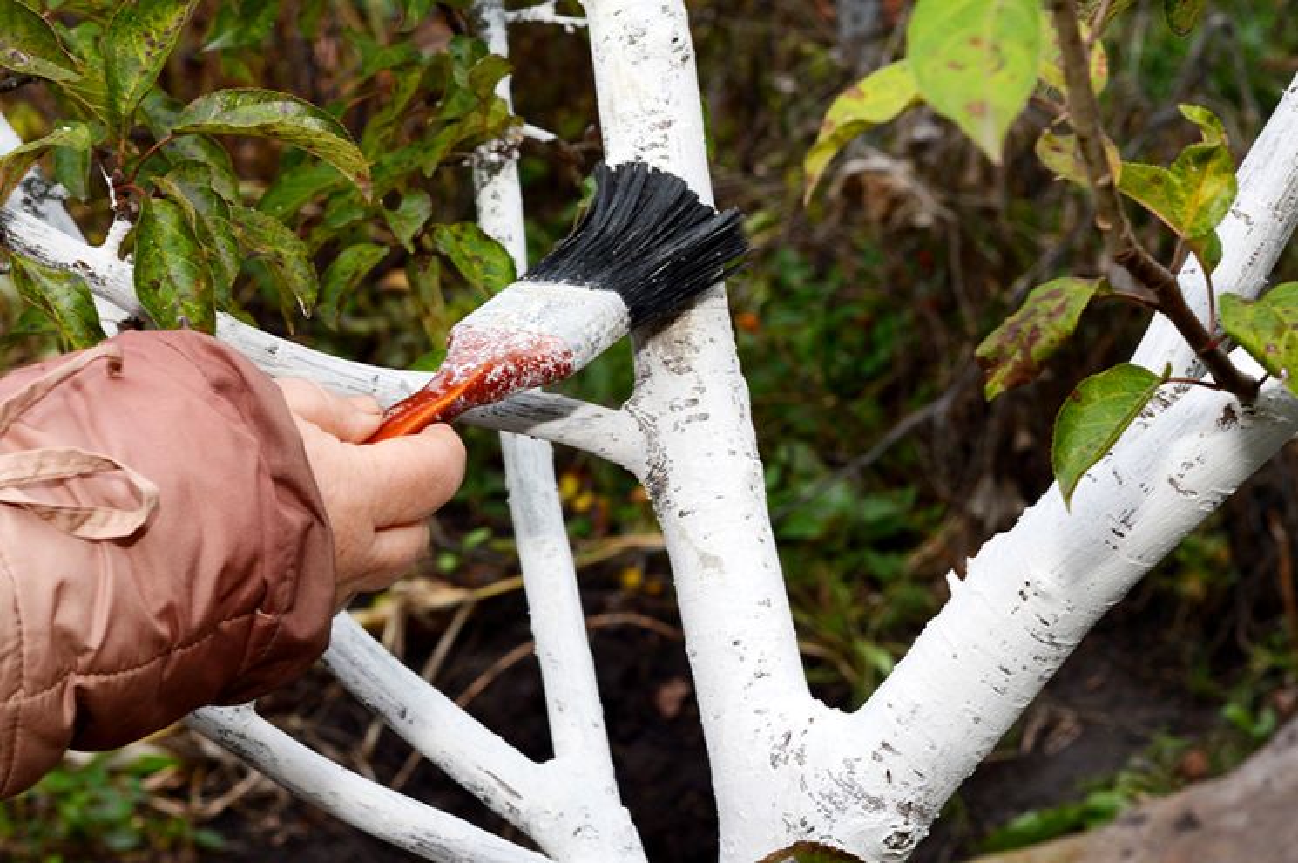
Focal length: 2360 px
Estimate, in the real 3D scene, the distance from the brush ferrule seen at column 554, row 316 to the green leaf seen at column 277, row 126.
125mm

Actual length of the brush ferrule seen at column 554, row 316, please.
67mm

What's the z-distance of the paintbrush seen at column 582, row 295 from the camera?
915mm

